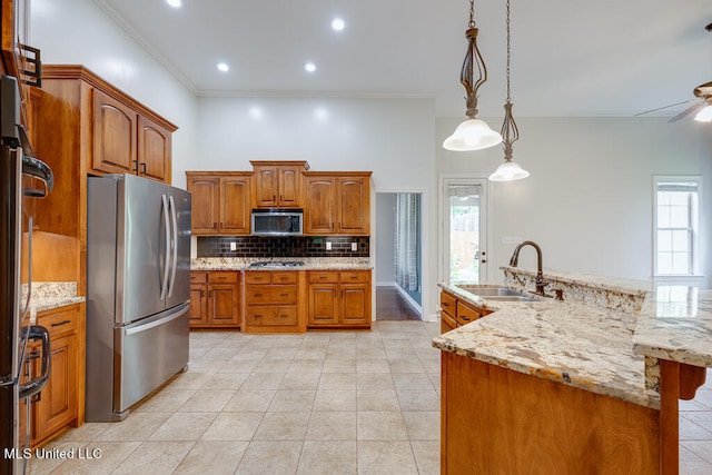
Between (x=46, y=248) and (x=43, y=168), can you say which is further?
(x=46, y=248)

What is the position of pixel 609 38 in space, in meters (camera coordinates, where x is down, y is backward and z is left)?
(-2.21, -3.29, -2.81)

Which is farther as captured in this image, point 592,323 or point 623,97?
point 623,97

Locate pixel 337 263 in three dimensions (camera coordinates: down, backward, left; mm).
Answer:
(392, -4539, 281)

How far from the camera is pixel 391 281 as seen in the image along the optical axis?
7988mm

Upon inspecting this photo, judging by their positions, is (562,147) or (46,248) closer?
(46,248)

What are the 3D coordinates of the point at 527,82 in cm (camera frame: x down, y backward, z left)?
(-220, -422, -245)

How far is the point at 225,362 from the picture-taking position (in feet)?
10.2

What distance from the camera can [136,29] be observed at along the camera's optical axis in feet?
10.6

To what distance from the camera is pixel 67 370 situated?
1940 mm

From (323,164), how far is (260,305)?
90.2 inches

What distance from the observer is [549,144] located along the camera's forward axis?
5.12m

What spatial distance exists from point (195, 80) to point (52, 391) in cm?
407

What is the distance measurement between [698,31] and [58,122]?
5.95 metres

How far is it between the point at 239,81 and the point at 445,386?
15.5 feet

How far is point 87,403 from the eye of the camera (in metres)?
2.06

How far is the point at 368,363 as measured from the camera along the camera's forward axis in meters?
3.08

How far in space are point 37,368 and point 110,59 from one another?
297 cm

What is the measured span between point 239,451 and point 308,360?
1337 mm

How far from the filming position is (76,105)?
6.51 feet

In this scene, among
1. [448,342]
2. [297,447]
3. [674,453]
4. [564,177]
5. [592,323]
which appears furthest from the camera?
[564,177]

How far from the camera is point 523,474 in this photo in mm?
969

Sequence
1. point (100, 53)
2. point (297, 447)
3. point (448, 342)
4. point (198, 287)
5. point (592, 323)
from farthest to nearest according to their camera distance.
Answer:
point (198, 287)
point (100, 53)
point (297, 447)
point (592, 323)
point (448, 342)
